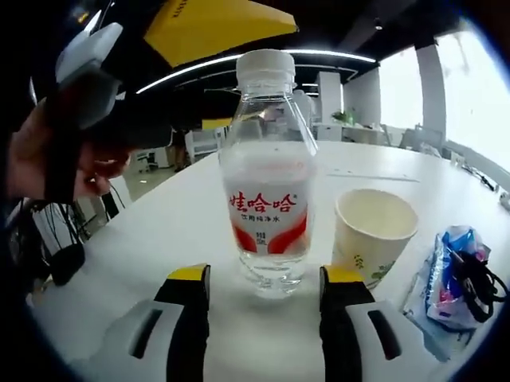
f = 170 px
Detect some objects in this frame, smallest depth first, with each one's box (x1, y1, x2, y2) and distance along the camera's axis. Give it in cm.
clear plastic water bottle: [219, 49, 317, 298], 7.2 cm
white paper cup: [332, 189, 418, 289], 12.2 cm
green potted plant: [332, 110, 348, 123], 290.9 cm

